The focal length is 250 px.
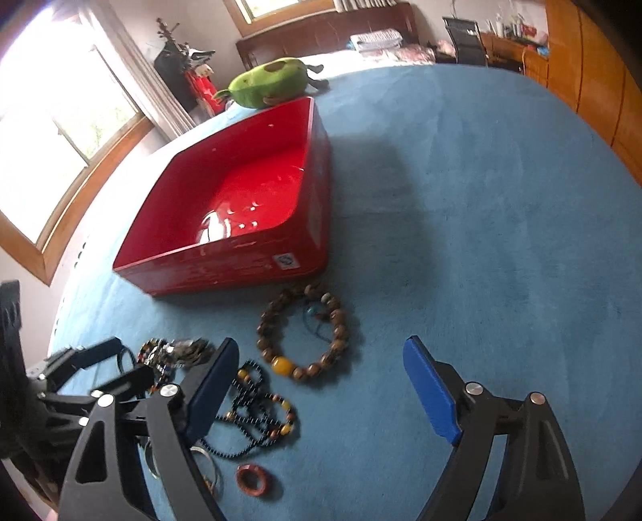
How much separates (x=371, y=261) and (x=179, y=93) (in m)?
2.42

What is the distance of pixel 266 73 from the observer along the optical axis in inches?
15.17

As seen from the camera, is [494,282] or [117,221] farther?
[117,221]

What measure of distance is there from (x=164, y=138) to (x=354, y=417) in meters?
2.28

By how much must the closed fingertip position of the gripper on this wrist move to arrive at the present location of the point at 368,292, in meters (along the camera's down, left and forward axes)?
(-0.022, -0.036, 0.055)

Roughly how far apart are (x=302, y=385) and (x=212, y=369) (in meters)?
0.10

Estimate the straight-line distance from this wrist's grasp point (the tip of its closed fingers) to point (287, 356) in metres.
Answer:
0.06

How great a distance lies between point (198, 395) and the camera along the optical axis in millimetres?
66

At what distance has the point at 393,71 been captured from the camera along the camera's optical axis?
1.322 feet

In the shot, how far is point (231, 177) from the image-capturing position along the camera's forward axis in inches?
13.19

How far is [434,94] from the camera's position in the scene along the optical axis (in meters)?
0.31

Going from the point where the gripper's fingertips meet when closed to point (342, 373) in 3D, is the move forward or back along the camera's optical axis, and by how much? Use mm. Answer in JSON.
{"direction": "forward", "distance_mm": 32}

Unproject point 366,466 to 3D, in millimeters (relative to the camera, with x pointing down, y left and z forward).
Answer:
(128, -30, 123)

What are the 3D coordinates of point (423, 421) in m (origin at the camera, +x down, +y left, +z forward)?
(0.096, -0.067, 0.128)

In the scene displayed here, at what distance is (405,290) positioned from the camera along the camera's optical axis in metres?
0.18

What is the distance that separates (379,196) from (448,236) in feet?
0.26

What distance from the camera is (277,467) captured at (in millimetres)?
137

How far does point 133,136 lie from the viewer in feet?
4.12

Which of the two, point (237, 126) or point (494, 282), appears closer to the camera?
point (494, 282)

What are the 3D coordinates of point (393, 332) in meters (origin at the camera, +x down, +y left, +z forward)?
(0.042, -0.051, 0.164)

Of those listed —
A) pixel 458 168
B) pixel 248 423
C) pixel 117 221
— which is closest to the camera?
pixel 248 423

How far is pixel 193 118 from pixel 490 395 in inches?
98.66

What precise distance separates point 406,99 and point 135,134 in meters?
1.98

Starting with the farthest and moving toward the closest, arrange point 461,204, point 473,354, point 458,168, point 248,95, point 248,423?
point 248,95 → point 458,168 → point 461,204 → point 248,423 → point 473,354

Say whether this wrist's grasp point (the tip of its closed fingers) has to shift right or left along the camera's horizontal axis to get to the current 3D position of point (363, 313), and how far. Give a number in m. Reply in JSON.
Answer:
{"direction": "right", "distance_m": 0.031}

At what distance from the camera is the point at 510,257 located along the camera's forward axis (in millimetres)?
158
